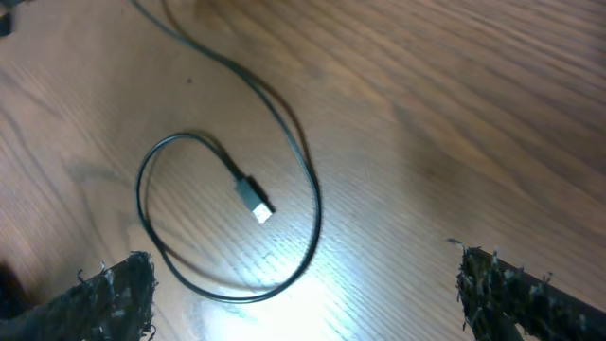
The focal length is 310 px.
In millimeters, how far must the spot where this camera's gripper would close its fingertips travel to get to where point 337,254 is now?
142

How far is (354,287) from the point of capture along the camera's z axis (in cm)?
22.4

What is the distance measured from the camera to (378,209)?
224mm

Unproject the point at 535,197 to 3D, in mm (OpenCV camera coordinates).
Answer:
(147, 18, 190)

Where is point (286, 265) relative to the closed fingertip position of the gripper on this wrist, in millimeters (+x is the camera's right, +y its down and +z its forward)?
(-11, 42, 150)

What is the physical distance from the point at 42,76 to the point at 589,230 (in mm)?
561

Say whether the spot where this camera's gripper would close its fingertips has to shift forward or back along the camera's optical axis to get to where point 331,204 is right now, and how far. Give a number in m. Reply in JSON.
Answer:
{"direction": "forward", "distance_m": 0.142}

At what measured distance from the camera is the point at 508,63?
20.3cm

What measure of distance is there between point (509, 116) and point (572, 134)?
1.37 inches

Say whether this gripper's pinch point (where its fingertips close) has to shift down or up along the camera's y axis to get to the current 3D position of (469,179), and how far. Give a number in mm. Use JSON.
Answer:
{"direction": "up", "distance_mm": 28}

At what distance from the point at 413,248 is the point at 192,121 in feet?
0.727

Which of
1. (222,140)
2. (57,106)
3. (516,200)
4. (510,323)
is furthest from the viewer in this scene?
(57,106)

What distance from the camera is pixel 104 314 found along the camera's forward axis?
75mm

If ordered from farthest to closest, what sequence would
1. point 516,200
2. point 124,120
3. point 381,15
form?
point 124,120 → point 381,15 → point 516,200

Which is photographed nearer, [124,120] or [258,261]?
[258,261]

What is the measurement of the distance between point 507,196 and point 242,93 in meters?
0.219

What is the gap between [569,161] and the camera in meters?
0.186

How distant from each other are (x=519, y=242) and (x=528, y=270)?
0.017 metres

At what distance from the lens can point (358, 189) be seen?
23.0 cm

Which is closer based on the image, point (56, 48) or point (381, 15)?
point (381, 15)

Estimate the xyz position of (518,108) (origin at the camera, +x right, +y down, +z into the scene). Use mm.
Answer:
(142, -40, 198)

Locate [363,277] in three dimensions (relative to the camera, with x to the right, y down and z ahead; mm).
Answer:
(46, 78, 222)

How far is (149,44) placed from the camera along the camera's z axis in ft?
1.062

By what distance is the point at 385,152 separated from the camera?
226mm

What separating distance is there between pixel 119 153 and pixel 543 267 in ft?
1.228

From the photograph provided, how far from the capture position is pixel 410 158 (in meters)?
0.219

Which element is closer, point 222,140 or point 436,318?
point 436,318
